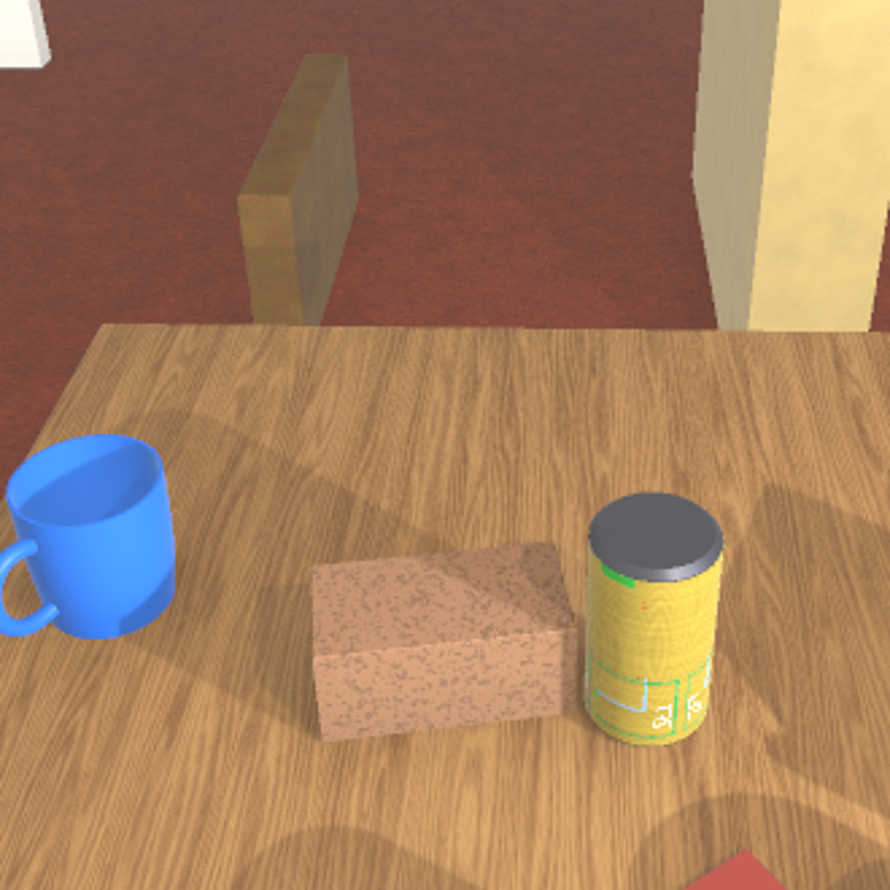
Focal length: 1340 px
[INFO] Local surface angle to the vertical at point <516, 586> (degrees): 90
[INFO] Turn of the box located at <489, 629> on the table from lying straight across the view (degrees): 6
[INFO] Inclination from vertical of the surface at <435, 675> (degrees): 0
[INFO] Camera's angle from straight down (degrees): 54
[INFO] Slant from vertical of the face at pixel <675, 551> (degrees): 89
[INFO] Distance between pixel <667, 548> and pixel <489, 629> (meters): 0.11
